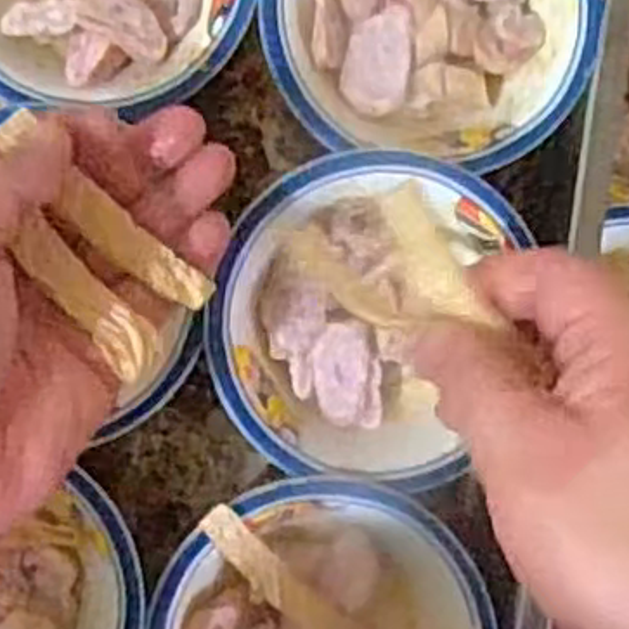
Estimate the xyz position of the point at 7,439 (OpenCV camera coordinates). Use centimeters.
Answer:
(-8.8, 3.5, 32.3)

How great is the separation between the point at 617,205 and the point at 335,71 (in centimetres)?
14.1

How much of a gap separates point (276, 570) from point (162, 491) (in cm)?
5.8

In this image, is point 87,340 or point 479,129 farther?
point 479,129

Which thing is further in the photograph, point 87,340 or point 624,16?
point 624,16

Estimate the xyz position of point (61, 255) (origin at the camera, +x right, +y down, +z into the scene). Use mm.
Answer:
(-80, -19, 352)

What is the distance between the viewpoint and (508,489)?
0.319m

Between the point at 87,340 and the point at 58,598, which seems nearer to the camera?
the point at 87,340

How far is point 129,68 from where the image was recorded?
434 millimetres

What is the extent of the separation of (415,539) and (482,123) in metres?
0.162

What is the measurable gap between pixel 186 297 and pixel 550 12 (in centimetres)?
18.9

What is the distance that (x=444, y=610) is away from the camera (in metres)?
0.442

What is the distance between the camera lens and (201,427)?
0.465m

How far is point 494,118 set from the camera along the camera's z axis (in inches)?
17.31

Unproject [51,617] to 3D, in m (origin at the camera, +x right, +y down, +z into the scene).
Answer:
(-0.100, 0.114, 0.436)

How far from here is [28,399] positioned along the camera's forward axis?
13.01 inches

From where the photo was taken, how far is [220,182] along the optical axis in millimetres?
378

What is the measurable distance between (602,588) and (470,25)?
0.230 meters

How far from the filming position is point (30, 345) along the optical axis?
0.336m

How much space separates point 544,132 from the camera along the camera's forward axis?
42.8 centimetres

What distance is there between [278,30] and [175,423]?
16.4 cm
